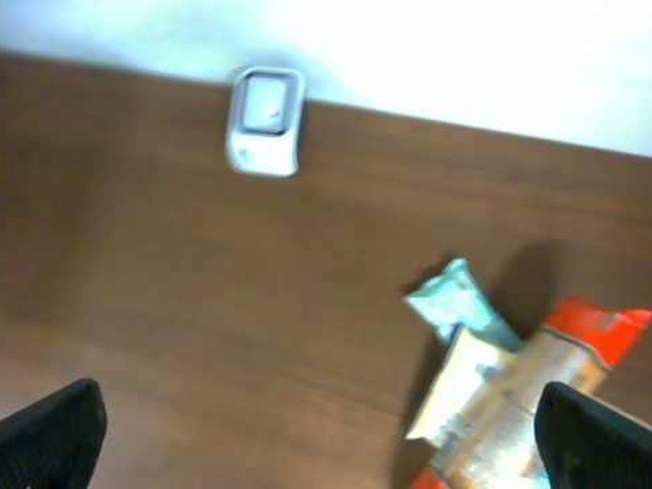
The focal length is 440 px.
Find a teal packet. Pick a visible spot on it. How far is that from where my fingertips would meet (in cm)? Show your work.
Where the fingertips would meet: at (317, 404), depth ≈ 9.5 cm
Teal packet: at (450, 303), depth ≈ 51.3 cm
Forward = object depth - fingertip depth = 51.3 - 9.5 = 41.8 cm
Right of the fingertips ≈ 15.4 cm
Down from the fingertips ≈ 3.6 cm
Total distance = sqrt(forward^2 + right^2 + down^2) = sqrt(41.8^2 + 15.4^2 + 3.6^2) = 44.7 cm
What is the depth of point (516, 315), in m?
0.539
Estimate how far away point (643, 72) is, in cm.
48.4
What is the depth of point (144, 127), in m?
0.695
